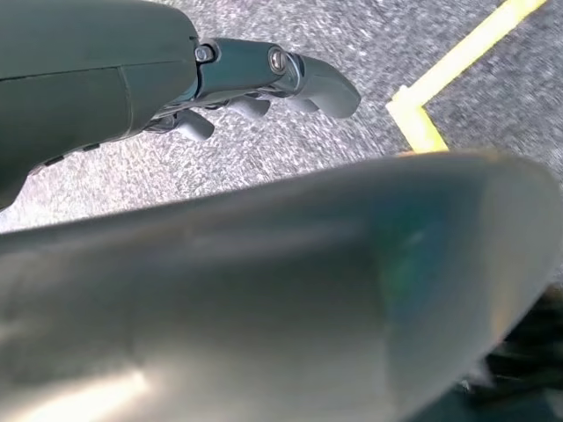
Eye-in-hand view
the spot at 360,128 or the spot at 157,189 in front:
the spot at 360,128
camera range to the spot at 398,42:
61.6 cm
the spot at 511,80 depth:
55.0 cm
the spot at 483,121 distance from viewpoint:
57.6 cm
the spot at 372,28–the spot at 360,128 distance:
16.0 cm
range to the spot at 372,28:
63.3 cm
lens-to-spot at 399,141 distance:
64.0 cm
